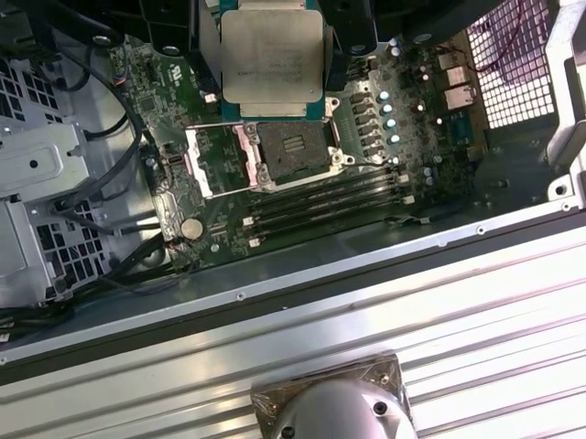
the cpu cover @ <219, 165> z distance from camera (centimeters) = 34.1
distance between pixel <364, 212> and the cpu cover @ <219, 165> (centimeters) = 14.5
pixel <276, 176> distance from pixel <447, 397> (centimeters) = 29.8
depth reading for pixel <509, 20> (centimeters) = 24.9
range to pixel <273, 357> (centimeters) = 38.0
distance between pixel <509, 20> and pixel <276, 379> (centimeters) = 37.7
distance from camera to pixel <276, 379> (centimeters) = 38.2
